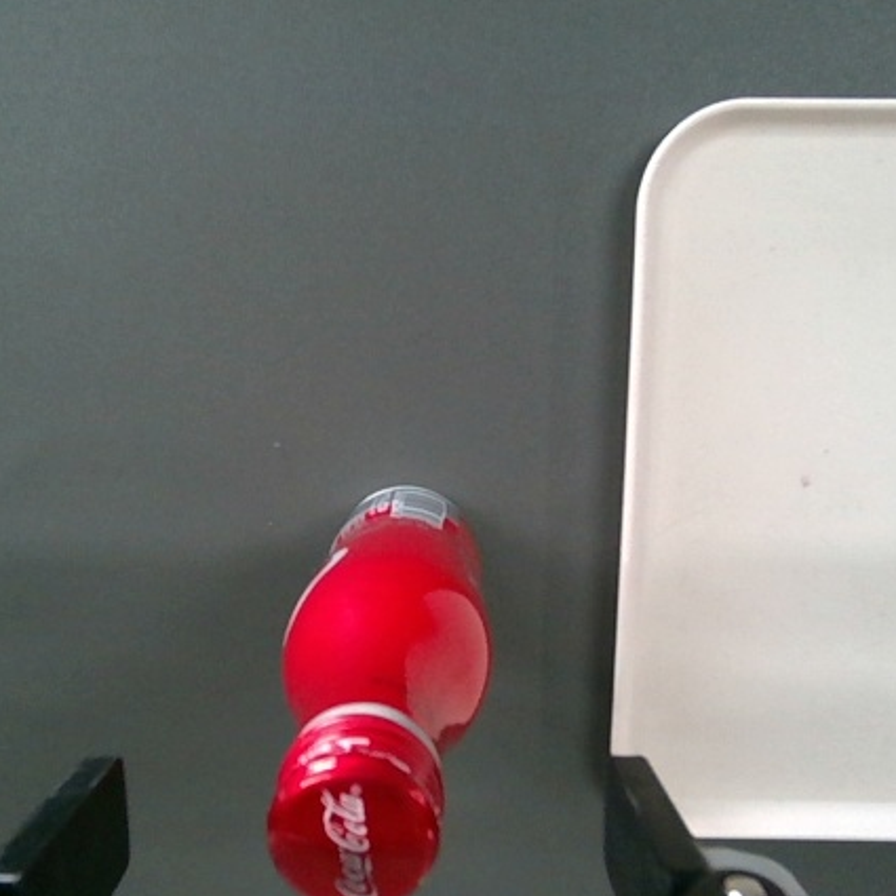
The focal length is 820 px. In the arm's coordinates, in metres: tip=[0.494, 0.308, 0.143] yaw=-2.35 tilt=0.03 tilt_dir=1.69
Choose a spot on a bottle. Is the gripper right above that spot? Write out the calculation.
Bottle: at (382, 660)
Going straight down, the gripper lands at: (357, 771)
Offset right in the picture ≈ 0.004 m
Offset up in the picture ≈ 0.016 m
Picture right, in the arm's axes = (cos(yaw), sin(yaw)) = (cos(-2.35), sin(-2.35)) = (-0.703, -0.711)
Picture up, in the arm's axes = (-sin(yaw), cos(yaw)) = (0.711, -0.703)
Move = offset right · picture right + offset up · picture up = 0.004 · (-0.703, -0.711) + 0.016 · (0.711, -0.703) = (0.009, -0.014) m
Goal = tip + move = (0.494, 0.308) + (0.009, -0.014) = (0.503, 0.294) m
Distance to move = √(0.009² + (-0.014)²) = 0.017 m
Lined up (within 0.02 m)? 0.017 < 0.02, so yes
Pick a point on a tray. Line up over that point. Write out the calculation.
Tray: at (844, 450)
Going straight down, the gripper lands at: (357, 771)
Offset right in the picture ≈ 0.169 m
Offset up in the picture ≈ 0.044 m
Picture right, in the arm's axes = (cos(yaw), sin(yaw)) = (cos(-2.35), sin(-2.35)) = (-0.703, -0.711)
Picture up, in the arm's axes = (-sin(yaw), cos(yaw)) = (0.711, -0.703)
Move = offset right · picture right + offset up · picture up = 0.169 · (-0.703, -0.711) + 0.044 · (0.711, -0.703) = (-0.088, -0.151) m
Goal = tip + move = (0.494, 0.308) + (-0.088, -0.151) = (0.406, 0.157) m
Distance to move = √((-0.088)² + (-0.151)²) = 0.175 m
Lined up already (within 0.02 m)? 0.175 ≥ 0.02, so no
